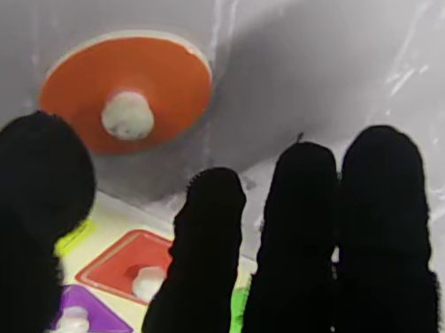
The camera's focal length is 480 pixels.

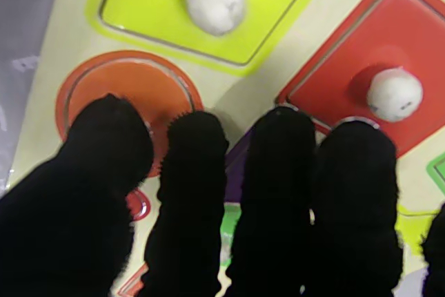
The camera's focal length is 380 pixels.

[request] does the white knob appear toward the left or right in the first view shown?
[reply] Left
